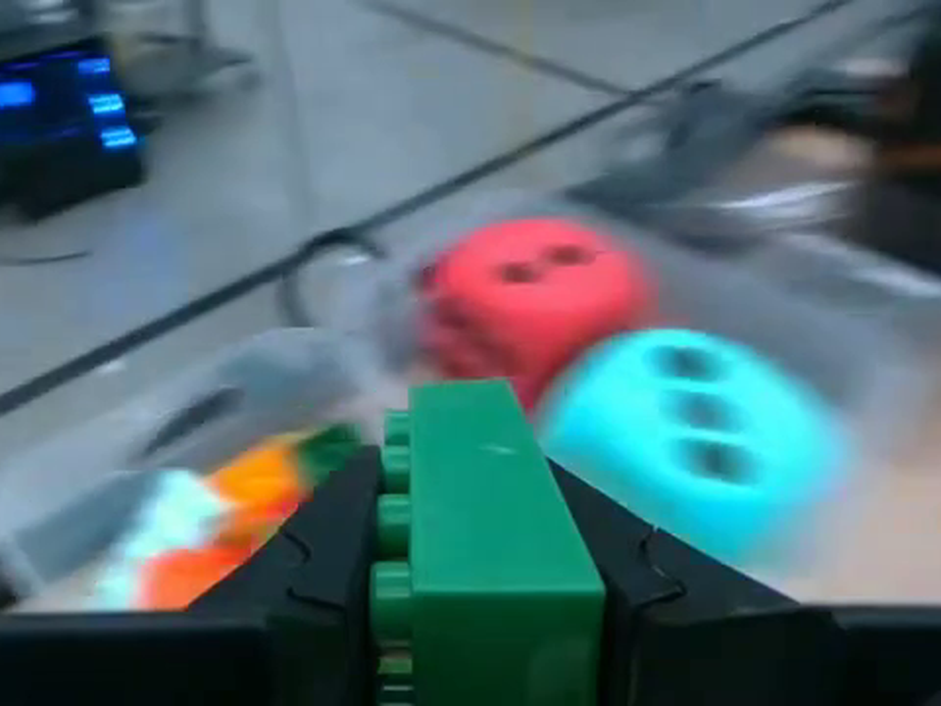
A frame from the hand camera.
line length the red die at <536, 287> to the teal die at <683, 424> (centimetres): 8.4
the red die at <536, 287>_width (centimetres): 9.6
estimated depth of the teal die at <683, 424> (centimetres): 21.4
